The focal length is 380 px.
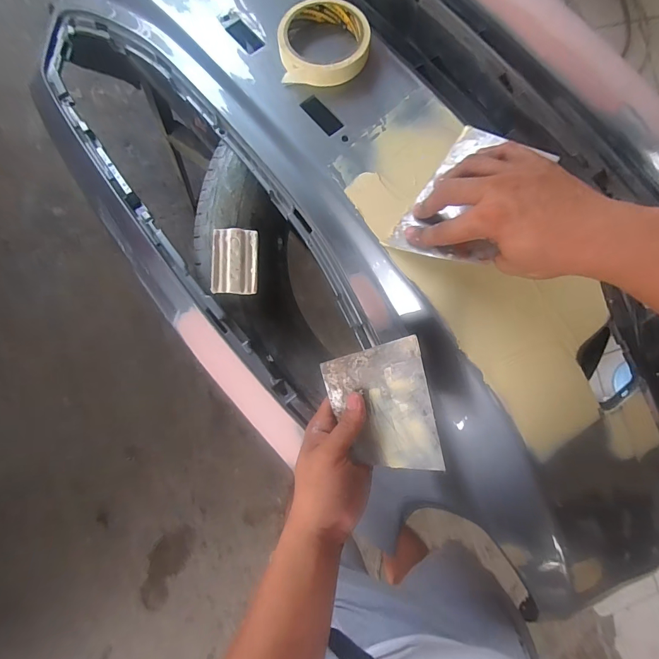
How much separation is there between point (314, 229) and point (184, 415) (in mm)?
1067

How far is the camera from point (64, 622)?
1.221 m

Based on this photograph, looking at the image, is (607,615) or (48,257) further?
(607,615)

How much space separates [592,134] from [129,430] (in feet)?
4.530

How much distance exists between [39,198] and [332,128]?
1.311m

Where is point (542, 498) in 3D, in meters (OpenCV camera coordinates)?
(0.216, 0.172, 0.385)

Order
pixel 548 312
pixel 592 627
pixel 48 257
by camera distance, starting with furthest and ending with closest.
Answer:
pixel 592 627 → pixel 48 257 → pixel 548 312

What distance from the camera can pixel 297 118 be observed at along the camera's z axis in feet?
1.300

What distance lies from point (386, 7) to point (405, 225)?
0.336 m

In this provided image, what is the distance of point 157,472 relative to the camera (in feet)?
4.074

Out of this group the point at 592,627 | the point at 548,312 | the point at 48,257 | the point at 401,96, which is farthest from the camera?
the point at 592,627

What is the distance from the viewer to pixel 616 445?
385 millimetres

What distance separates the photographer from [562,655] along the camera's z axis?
1433 mm

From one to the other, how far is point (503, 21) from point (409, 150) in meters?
0.254

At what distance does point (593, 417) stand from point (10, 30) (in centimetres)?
194.6

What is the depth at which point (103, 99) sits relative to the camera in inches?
49.54

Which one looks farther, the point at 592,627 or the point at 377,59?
the point at 592,627

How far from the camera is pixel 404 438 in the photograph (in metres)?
0.334

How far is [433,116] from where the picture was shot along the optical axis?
393mm

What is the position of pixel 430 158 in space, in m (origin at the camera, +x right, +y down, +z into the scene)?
(0.101, -0.171, 0.380)

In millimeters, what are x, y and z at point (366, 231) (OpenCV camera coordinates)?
(36, -97, 374)

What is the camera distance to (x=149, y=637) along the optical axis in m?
1.229

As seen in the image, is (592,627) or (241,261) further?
(592,627)
